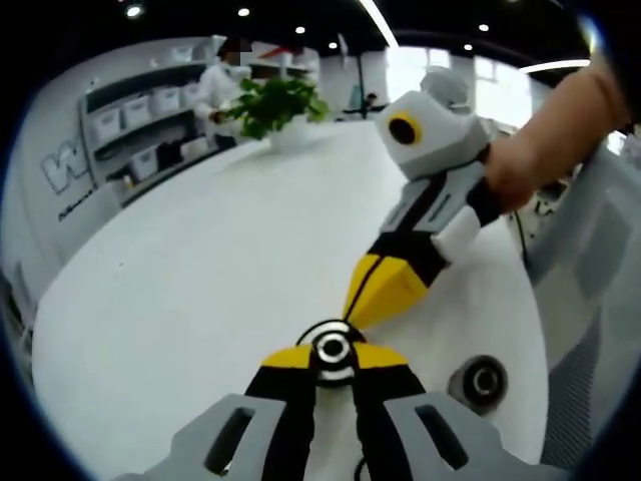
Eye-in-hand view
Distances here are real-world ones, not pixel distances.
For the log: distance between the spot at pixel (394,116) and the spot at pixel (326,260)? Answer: 14.9 centimetres
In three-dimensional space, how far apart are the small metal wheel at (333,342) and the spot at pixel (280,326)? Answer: 5.5 centimetres
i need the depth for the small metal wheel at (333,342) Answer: 12.4 centimetres
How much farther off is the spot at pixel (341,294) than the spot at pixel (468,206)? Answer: 7.8 centimetres
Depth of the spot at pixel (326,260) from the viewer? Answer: 21.8 centimetres
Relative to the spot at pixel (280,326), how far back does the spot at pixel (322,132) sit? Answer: 84.2 centimetres
